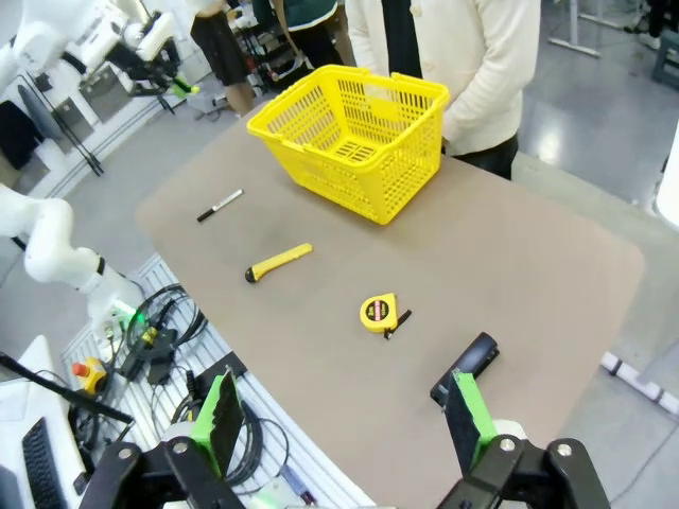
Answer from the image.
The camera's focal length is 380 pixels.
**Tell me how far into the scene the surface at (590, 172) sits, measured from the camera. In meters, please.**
Roughly 1.765 m

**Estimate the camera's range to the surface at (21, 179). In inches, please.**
Roughly 121.3 in

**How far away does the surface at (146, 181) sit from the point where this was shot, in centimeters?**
Roughly 301.5 cm

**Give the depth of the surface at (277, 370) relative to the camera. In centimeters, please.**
Roughly 62.4 cm

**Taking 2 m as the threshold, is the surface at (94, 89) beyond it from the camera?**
Yep

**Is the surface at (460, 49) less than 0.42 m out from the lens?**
Nope

